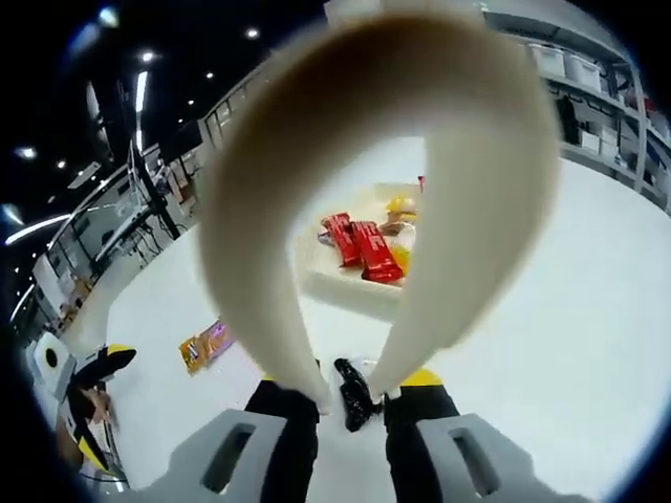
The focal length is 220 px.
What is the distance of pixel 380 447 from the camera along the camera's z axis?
0.103m

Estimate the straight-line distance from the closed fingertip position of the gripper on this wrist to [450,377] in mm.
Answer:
67

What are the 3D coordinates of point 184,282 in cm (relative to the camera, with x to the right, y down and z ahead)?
(-28.5, 3.5, 30.7)

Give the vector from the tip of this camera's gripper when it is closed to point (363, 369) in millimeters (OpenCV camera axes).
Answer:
(0, 25, 24)

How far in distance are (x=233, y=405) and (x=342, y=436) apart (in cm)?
9.7

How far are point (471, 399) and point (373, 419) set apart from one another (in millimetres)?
68

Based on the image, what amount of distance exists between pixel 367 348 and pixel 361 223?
128 mm

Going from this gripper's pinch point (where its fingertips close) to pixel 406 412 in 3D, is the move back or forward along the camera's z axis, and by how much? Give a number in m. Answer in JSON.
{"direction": "back", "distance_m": 0.066}

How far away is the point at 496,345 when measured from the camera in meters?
0.136

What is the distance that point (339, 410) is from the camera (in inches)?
5.14

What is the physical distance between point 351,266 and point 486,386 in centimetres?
16.5

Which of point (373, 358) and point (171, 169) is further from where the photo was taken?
point (171, 169)

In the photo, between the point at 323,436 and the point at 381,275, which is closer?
the point at 323,436

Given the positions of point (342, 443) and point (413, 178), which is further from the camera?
point (413, 178)

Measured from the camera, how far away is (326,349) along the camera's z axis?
17.2cm

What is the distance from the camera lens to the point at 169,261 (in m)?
0.396

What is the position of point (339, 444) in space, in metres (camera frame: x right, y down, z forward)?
(-0.006, 0.121, 0.109)

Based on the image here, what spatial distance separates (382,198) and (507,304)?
22.7cm

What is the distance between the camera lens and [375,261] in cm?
19.3

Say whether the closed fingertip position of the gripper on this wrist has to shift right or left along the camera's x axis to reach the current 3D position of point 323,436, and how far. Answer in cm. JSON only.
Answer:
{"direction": "left", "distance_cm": 2.8}

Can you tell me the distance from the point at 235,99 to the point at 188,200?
247.4cm

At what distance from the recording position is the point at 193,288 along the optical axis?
28.4 cm

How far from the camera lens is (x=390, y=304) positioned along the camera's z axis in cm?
19.4

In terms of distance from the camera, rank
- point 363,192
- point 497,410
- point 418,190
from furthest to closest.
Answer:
point 363,192
point 418,190
point 497,410

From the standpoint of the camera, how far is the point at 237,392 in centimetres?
14.9

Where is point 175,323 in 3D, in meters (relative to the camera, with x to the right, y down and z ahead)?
(-0.241, 0.085, 0.231)

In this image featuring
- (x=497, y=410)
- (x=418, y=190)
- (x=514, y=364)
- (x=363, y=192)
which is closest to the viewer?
(x=497, y=410)
